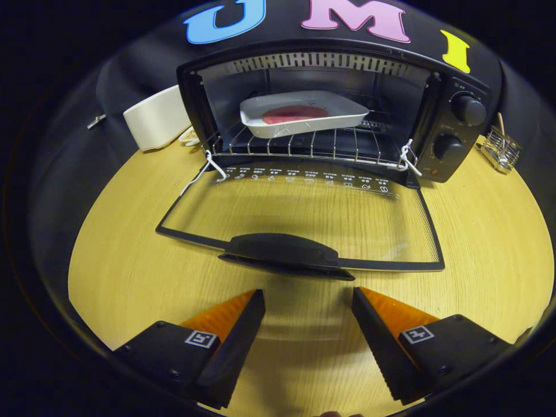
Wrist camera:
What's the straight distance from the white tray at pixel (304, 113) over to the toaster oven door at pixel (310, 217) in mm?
~146 millimetres.
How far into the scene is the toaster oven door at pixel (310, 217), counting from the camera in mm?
~200 millimetres.
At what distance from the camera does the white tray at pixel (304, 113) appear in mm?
~206 millimetres.
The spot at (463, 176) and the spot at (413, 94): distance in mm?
~208 millimetres.
